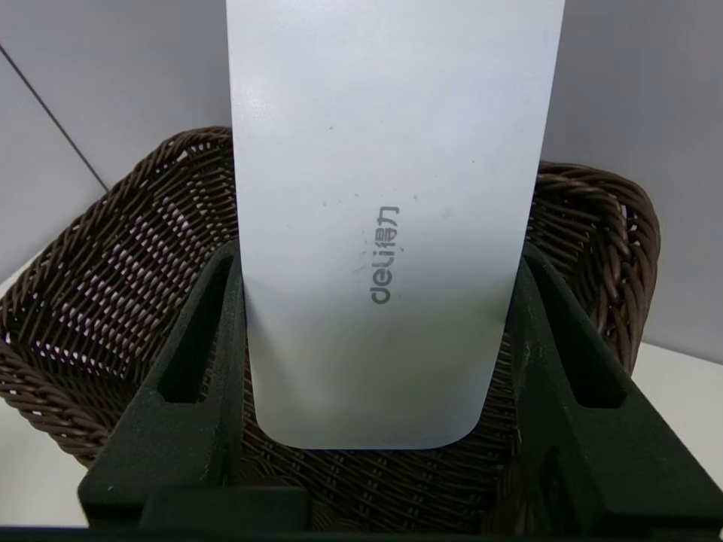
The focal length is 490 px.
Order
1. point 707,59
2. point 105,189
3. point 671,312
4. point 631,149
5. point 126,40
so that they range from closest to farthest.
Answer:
point 707,59
point 631,149
point 671,312
point 126,40
point 105,189

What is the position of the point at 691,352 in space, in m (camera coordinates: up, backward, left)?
(-0.043, -0.264, -0.171)

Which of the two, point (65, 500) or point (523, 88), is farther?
point (65, 500)

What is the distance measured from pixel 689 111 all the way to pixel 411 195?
0.459ft

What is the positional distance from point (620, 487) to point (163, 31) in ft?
1.087

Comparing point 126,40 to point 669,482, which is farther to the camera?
point 126,40

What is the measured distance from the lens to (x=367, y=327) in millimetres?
119

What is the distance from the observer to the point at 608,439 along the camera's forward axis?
0.076 m

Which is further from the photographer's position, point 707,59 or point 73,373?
point 73,373

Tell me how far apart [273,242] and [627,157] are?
0.549ft

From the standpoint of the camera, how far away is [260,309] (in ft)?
0.381

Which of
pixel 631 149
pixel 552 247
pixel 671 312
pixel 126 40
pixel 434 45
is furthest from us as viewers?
pixel 126 40

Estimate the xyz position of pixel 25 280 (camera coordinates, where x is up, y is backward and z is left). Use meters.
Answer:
(-0.006, -0.268, 0.195)

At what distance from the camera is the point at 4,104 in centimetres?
43.2

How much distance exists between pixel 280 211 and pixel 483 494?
182 mm

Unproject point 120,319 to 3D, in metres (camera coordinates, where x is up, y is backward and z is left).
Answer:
(-0.032, -0.310, 0.159)

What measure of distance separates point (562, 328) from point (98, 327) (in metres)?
0.284

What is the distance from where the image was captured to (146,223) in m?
0.318

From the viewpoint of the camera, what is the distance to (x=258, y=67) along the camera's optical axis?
93 millimetres

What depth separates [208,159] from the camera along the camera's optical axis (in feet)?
1.093

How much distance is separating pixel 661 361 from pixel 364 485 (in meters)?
0.169

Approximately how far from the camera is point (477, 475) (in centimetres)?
23.3

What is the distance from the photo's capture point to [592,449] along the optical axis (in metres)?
0.074
